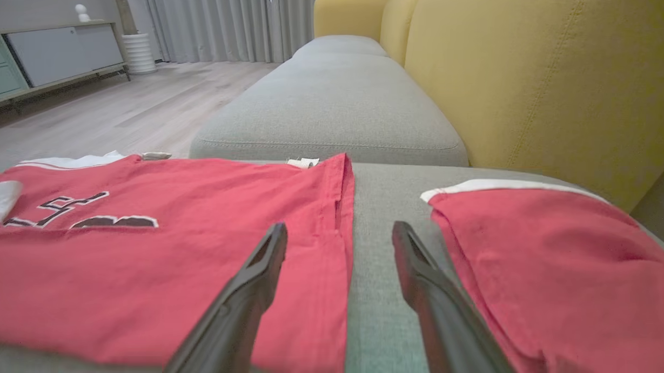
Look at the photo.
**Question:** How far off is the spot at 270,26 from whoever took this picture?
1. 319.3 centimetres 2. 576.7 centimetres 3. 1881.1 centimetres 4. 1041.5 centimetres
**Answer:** 1

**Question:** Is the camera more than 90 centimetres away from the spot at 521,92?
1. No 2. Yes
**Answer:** 1

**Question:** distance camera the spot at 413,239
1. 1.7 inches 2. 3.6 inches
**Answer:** 2

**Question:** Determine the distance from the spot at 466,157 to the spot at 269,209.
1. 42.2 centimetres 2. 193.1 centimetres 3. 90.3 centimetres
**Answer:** 1

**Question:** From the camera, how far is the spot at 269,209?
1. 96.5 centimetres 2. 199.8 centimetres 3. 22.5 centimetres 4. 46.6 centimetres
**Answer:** 3

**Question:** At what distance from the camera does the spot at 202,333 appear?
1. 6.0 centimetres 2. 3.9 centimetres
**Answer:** 1

